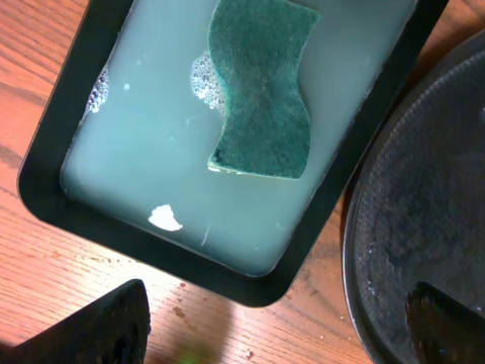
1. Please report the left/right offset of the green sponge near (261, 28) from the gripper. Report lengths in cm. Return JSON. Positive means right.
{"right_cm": -1.1}
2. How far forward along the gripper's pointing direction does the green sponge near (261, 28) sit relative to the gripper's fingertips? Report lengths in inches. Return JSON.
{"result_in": 6.5}
